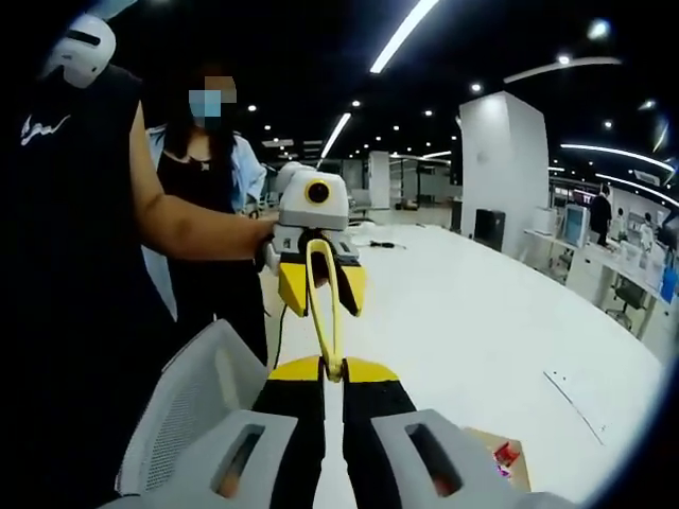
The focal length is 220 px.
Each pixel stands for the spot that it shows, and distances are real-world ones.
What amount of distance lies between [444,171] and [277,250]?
5.68 meters

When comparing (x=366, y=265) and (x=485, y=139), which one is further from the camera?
(x=485, y=139)

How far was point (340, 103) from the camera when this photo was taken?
11.048ft

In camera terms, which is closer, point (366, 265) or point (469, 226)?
point (366, 265)

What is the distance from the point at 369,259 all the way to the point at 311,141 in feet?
16.44

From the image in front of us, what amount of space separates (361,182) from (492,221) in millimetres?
3944

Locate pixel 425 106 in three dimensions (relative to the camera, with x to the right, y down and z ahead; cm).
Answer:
(167.4, -283.2, 318.8)

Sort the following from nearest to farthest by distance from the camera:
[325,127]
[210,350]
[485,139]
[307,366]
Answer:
[307,366], [210,350], [485,139], [325,127]

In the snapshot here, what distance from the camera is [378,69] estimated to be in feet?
6.68

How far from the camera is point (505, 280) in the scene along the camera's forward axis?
0.76 metres

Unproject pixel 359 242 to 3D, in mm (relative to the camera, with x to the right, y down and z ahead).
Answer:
(139, -100, 1311)

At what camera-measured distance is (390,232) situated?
1597 millimetres

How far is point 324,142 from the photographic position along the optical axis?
4.99m

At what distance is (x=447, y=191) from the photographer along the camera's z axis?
15.642ft

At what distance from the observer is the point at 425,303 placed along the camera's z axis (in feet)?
2.14

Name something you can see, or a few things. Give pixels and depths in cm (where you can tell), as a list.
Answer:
- tan container (507, 462)
- glossy white table (476, 338): 46.4 cm

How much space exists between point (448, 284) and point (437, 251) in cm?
44.0

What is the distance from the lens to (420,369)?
0.40m
